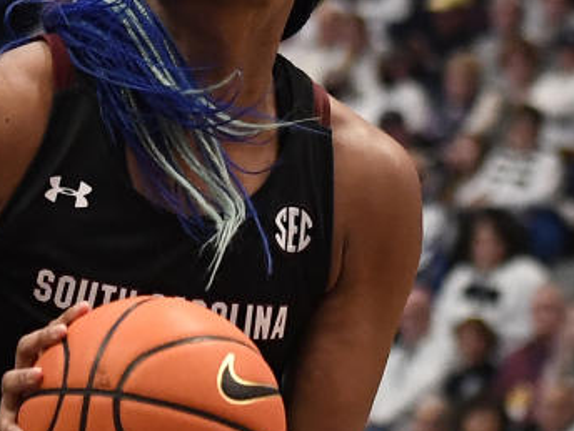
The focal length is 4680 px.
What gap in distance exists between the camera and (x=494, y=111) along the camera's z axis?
24.9m

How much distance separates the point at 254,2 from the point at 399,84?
1854 cm

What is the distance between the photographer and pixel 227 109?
7.49m

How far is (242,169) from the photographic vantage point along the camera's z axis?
24.9ft

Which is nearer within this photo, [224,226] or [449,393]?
[224,226]

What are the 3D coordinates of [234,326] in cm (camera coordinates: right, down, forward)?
(-8, 16, 694)

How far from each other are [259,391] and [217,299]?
0.83 metres

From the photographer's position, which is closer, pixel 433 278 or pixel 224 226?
pixel 224 226

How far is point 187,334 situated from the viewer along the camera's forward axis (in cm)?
653

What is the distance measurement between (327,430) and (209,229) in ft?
1.88

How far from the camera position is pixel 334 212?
305 inches

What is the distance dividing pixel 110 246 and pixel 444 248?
17.0 m

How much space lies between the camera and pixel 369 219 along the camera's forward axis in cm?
783

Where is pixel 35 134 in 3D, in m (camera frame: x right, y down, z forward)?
(-0.38, -0.12, 7.16)

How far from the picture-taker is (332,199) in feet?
25.4

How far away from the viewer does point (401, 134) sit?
2518 cm

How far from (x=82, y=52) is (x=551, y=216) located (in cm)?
1645

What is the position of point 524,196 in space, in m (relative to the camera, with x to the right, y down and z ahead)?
(1.21, -0.10, 23.88)

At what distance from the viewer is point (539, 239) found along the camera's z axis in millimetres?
23755

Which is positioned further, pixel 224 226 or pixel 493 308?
pixel 493 308

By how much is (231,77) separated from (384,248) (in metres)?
0.54
